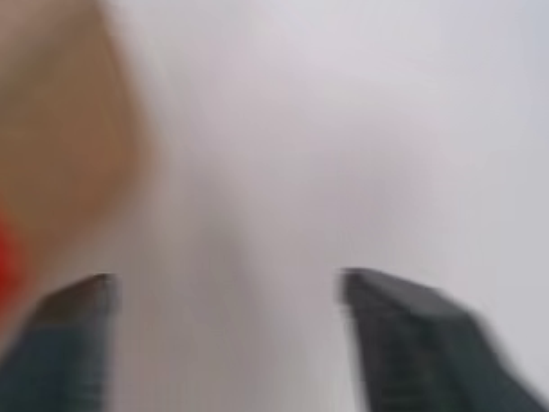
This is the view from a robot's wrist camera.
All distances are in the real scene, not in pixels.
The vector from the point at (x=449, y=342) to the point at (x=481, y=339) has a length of 0.004 meters.
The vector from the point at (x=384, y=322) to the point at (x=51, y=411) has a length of 0.040 meters.
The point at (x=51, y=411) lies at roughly 0.062 meters from the camera.
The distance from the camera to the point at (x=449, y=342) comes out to 0.074 meters.
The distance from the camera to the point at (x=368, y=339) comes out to 0.092 meters.
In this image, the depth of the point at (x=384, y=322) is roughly 0.085 meters.
